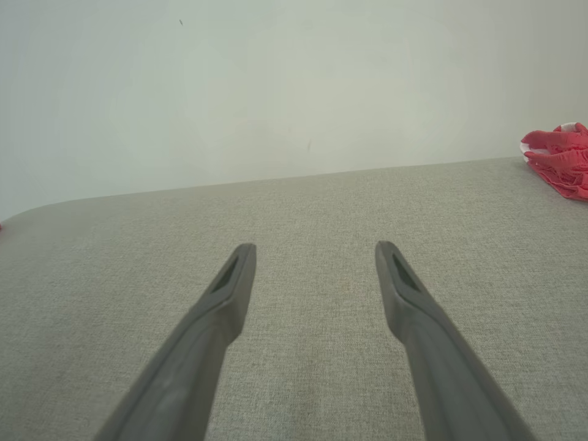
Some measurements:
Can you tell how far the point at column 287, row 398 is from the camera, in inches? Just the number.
6.6
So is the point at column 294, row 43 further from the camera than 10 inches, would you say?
yes
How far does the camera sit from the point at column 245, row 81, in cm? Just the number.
59.2
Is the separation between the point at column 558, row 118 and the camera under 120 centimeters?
yes
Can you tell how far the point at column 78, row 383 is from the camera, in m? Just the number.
0.211
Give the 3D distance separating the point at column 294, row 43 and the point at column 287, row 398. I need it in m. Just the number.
0.559
